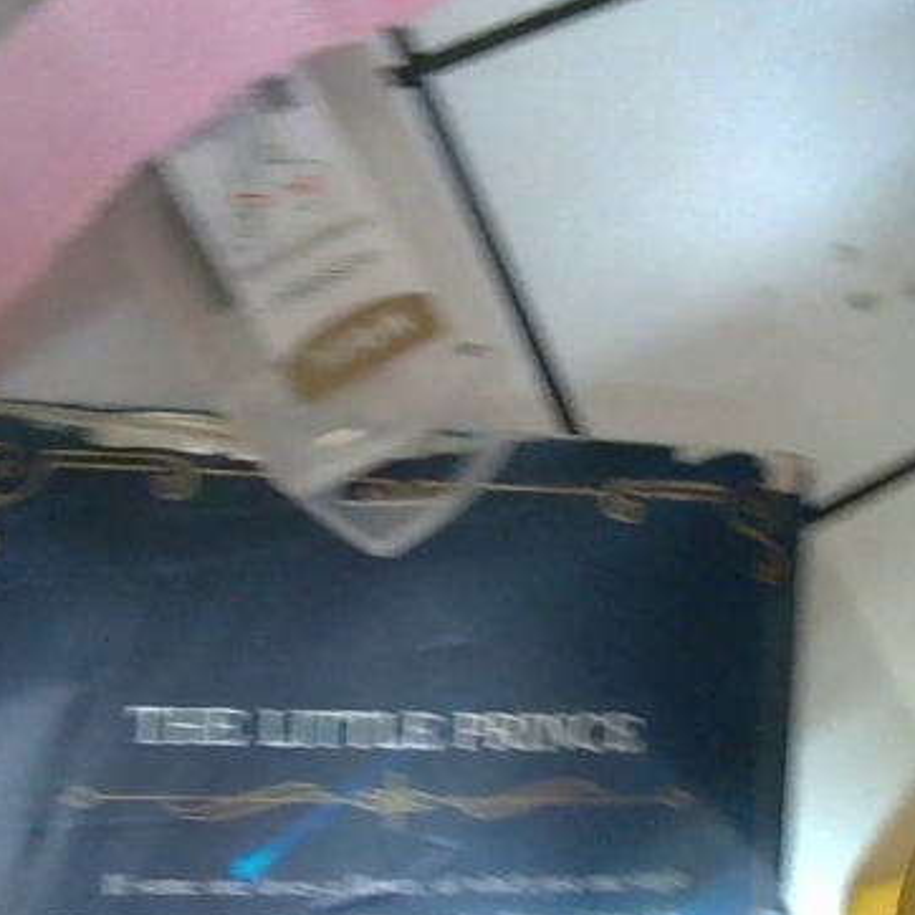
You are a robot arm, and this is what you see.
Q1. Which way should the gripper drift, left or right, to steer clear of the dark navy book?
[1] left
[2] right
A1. 2

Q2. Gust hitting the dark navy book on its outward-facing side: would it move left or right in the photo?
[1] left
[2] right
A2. 2

